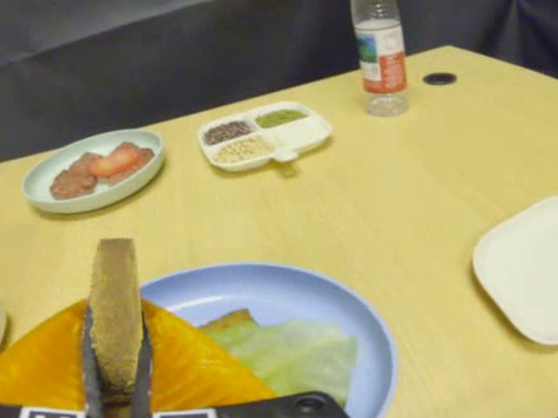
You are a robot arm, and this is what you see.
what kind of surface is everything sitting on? everything is on a light wooden table.
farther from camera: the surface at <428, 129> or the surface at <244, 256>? The more distant is the surface at <428, 129>.
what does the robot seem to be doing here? putting together a sandwich
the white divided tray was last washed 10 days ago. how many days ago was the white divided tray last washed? it was last washed 10 days ago.
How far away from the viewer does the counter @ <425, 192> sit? The camera is 0.387 m from the counter @ <425, 192>.
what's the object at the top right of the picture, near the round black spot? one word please bottle
